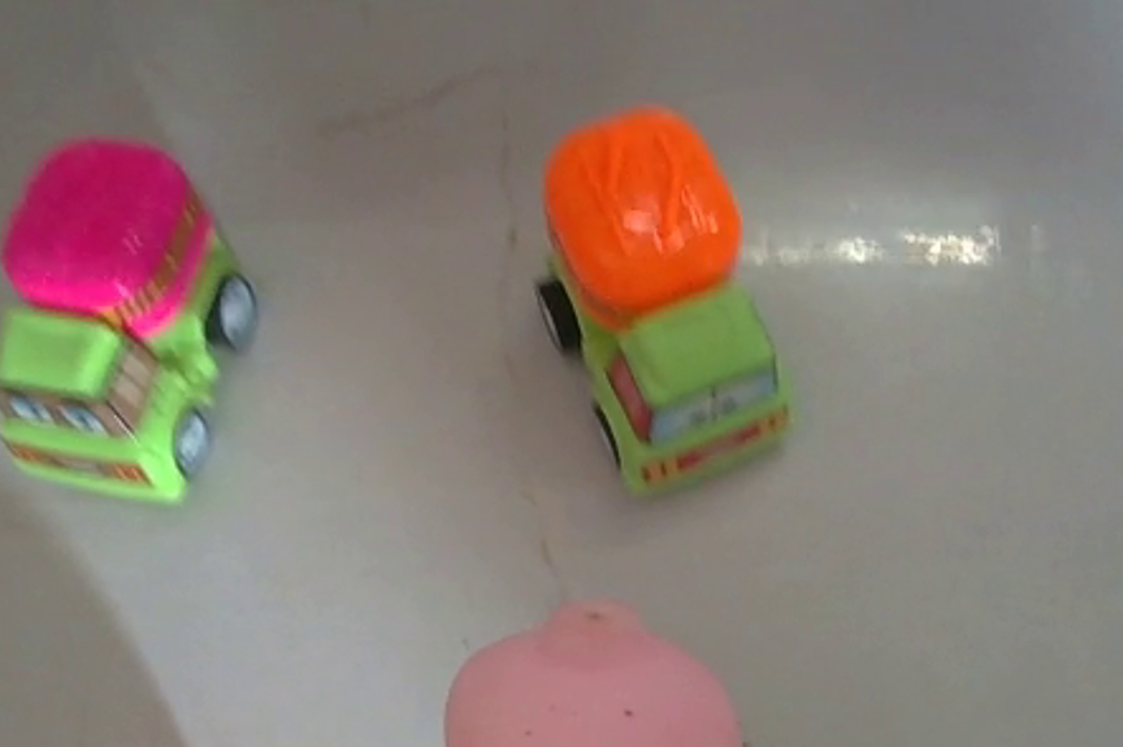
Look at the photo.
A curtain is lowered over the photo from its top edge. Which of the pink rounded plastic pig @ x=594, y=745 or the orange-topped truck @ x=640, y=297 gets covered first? the orange-topped truck
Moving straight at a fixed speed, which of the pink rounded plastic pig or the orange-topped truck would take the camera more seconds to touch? the orange-topped truck
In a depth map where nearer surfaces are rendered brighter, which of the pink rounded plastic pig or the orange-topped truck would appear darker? the orange-topped truck
